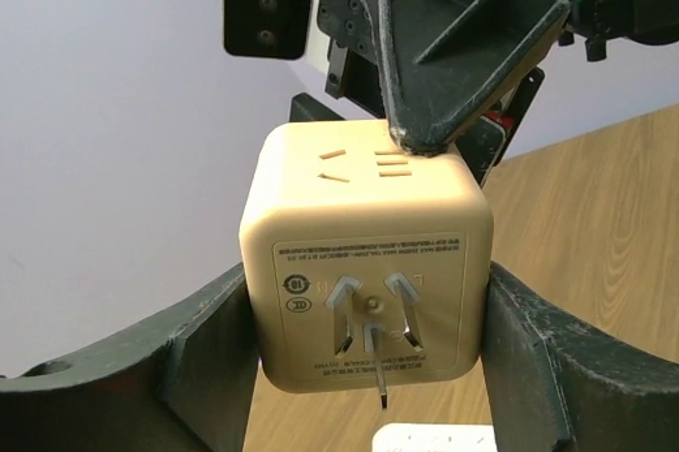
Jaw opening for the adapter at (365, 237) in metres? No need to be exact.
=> ~0.06 metres
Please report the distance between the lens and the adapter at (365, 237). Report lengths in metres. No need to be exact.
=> ~0.11 metres
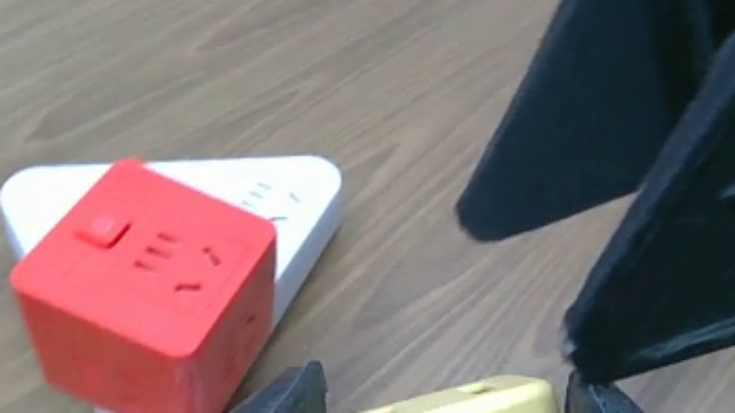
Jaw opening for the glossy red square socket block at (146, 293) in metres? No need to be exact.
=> ~0.08 metres
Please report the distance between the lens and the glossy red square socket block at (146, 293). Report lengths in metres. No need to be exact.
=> ~0.24 metres
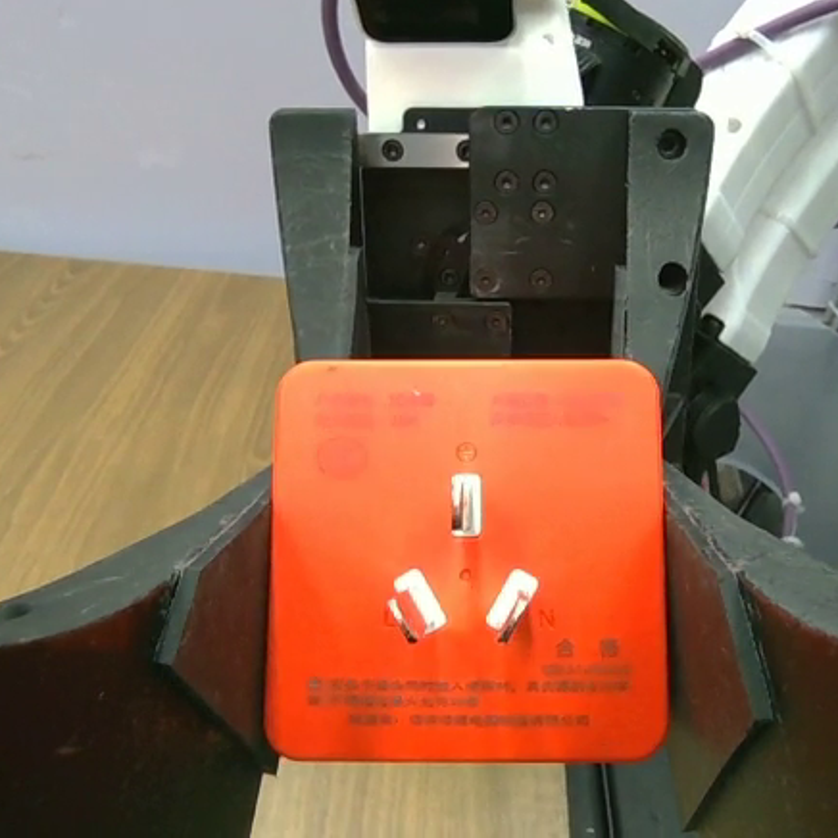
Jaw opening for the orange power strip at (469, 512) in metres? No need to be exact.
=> ~0.06 metres
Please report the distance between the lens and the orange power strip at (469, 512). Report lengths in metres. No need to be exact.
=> ~0.12 metres
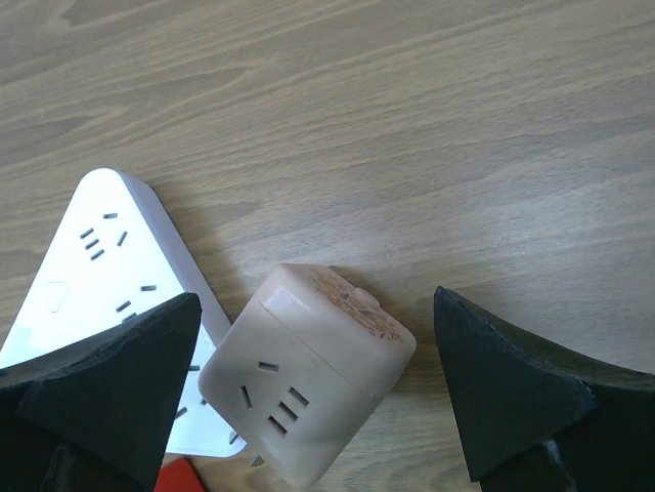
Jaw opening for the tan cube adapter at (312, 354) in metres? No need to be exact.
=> ~0.05 metres
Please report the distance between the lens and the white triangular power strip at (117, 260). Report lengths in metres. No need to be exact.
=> ~0.19 metres
